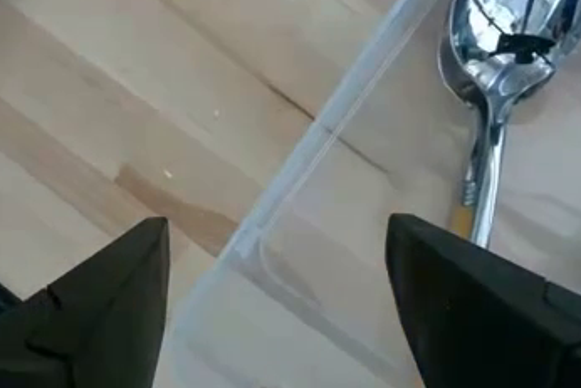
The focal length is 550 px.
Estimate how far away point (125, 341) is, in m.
0.076
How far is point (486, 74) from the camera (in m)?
0.192
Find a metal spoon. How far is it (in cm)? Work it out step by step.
Location: (509, 5)
Opposite edges: (449, 36), (547, 80)
Size in the image = √((547 - 449)² + (80 - 36)²) = 107 px
True size ≈ 3.6 cm
Distance = focal length · true size / size in the image = 550 · 3.6 / 107 = 18.5 cm
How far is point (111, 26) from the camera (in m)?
0.245
